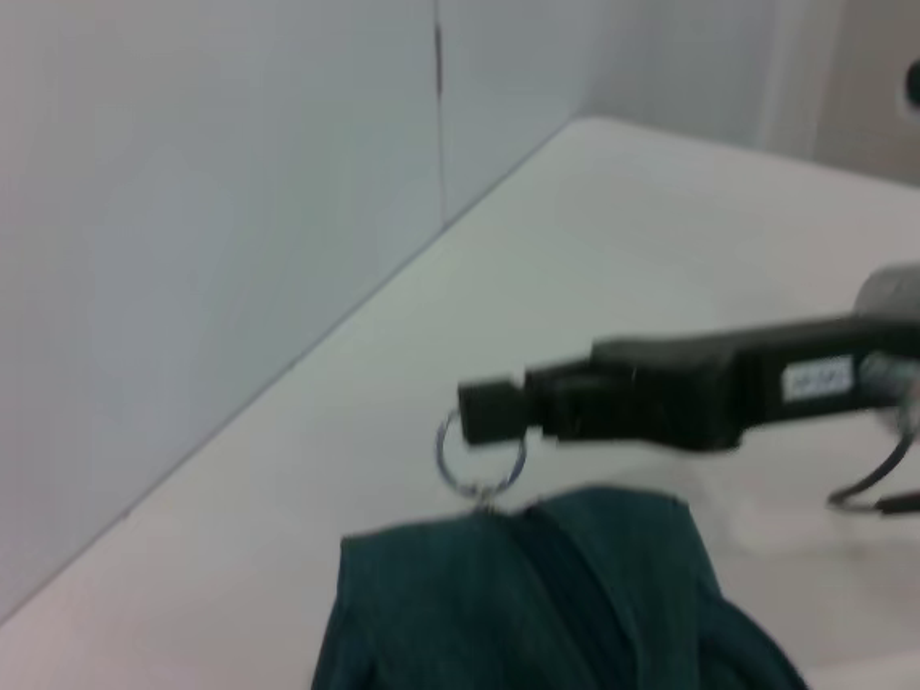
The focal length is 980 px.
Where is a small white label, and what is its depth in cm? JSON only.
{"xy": [814, 379], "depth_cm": 36.4}
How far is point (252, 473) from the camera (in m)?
0.53
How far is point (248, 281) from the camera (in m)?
0.53
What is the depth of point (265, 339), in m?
0.56
